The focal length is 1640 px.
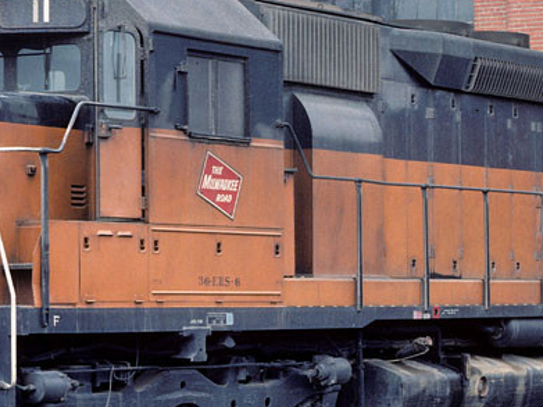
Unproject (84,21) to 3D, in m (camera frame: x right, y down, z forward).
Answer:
(-1.26, -1.23, 11.12)

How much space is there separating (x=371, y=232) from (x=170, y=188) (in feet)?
9.82

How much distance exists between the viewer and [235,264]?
11.9m

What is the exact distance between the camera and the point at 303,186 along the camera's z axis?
43.2 ft

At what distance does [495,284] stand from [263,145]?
3.45 m

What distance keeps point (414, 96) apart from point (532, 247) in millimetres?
2208

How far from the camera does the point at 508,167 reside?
15.7m

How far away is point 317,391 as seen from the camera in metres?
12.9

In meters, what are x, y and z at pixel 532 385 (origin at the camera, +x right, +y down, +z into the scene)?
(2.37, 1.65, 14.85)

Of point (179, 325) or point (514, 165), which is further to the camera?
point (514, 165)

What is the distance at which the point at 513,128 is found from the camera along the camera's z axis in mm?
15811

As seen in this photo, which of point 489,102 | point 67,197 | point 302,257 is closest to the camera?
point 67,197

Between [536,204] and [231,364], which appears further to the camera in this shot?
[536,204]

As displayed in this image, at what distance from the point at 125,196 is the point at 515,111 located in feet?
19.6

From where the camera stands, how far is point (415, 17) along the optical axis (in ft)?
75.9

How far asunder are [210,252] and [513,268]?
185 inches

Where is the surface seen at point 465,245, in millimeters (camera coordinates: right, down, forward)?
(1769, 380, 14957)

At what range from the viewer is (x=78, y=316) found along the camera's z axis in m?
10.6

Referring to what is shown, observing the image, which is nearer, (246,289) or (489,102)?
(246,289)

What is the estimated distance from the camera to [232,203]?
39.0 feet

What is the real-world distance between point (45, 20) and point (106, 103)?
0.76 meters

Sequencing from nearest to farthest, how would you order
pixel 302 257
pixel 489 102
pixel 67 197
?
pixel 67 197
pixel 302 257
pixel 489 102

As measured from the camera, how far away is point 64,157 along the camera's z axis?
11.0 meters
